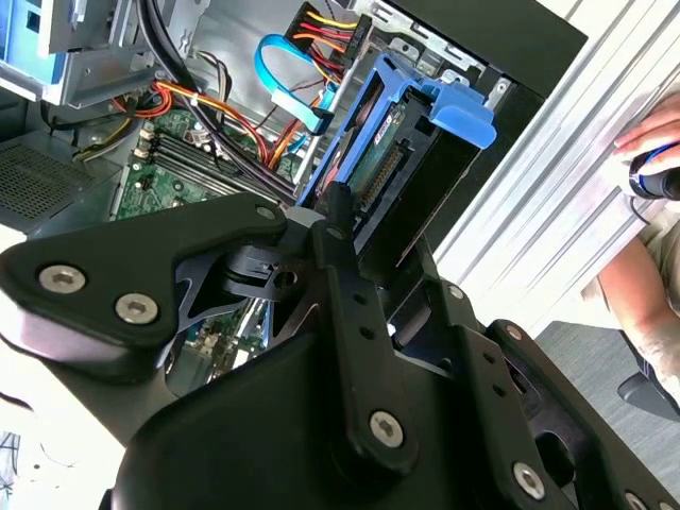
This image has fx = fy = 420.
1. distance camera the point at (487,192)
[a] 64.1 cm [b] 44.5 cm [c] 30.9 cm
[b] 44.5 cm
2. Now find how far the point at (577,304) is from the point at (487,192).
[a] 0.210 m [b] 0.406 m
[b] 0.406 m
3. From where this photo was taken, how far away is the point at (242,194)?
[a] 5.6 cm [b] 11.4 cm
[b] 11.4 cm
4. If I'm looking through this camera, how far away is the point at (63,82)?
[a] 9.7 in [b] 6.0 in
[a] 9.7 in
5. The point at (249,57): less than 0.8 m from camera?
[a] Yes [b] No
[a] Yes
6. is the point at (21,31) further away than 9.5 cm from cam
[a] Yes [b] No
[a] Yes
